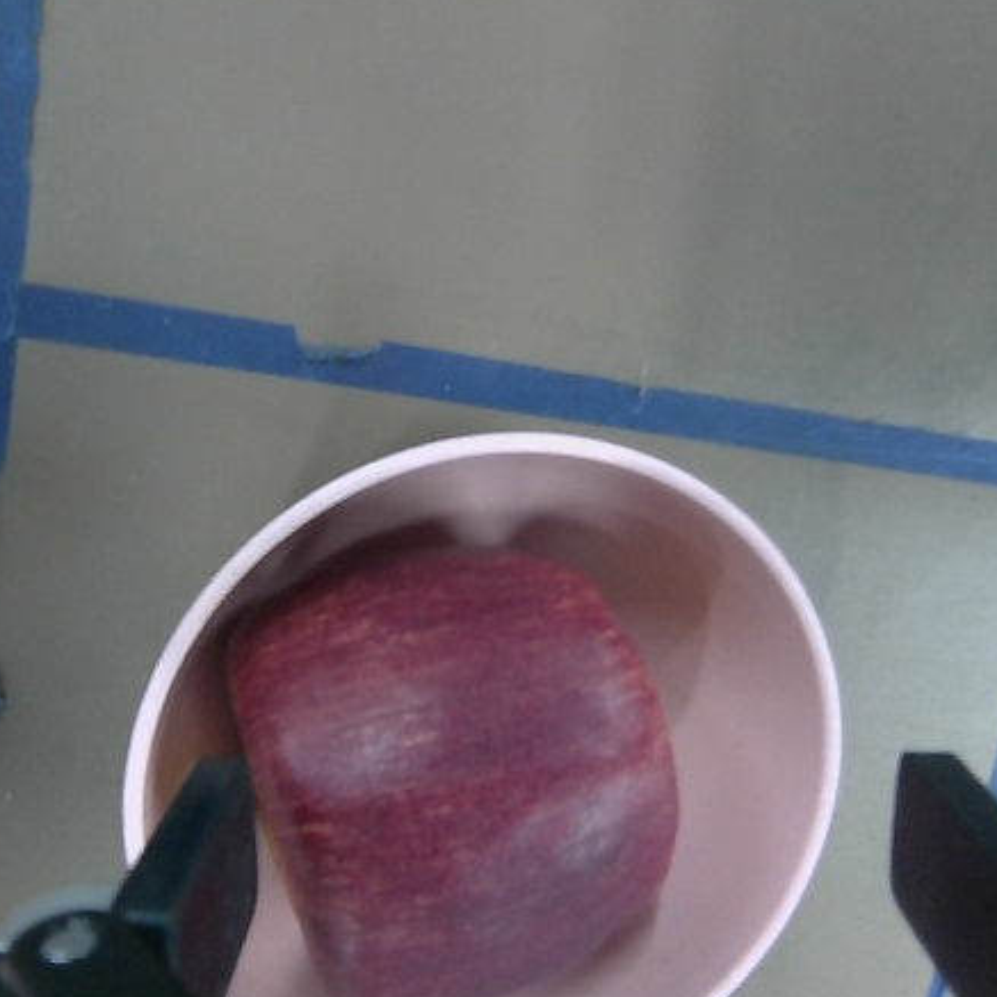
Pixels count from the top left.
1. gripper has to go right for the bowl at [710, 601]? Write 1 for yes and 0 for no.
1
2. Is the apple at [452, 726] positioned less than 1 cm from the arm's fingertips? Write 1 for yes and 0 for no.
0
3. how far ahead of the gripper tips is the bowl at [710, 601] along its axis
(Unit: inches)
Roughly 2.2 in
